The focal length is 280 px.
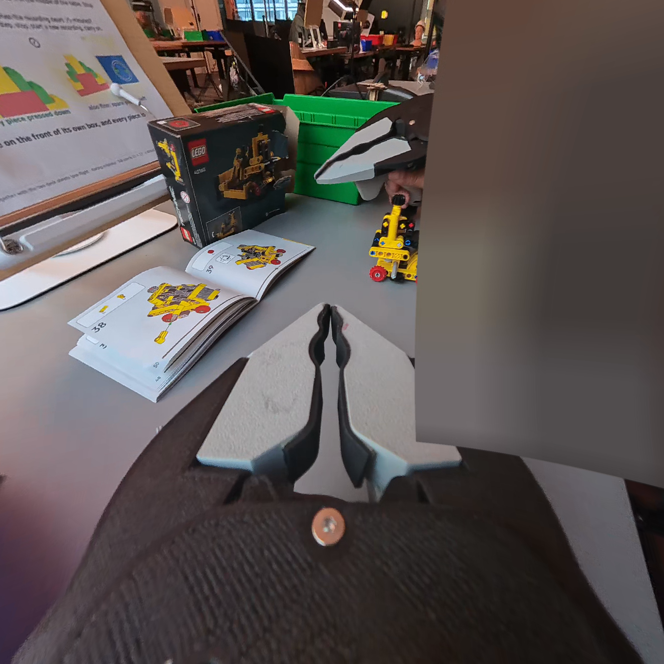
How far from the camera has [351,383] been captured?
86 mm

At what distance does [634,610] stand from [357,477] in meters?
0.164

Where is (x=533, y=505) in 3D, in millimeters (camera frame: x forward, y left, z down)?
(56, -41, 35)

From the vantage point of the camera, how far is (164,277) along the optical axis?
25.9 centimetres

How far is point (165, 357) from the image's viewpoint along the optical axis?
0.668 ft

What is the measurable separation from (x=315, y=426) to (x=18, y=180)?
0.316 meters

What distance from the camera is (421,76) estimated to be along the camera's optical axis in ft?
2.816

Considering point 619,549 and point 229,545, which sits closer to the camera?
point 229,545

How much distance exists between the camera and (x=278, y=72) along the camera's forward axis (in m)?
0.823

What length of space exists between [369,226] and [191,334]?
276 millimetres

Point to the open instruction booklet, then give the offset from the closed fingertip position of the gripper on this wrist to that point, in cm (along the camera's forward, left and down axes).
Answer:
(186, 309), offset (8.0, 12.1, -0.4)

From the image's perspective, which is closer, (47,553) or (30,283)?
(47,553)

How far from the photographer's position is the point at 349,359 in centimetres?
9.6

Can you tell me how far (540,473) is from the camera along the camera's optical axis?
0.549ft

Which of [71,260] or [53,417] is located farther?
[71,260]

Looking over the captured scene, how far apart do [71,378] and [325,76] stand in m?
4.122

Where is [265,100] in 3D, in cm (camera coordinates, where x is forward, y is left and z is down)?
(54.9, 13.1, -45.7)

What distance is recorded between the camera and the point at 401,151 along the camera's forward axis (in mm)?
286
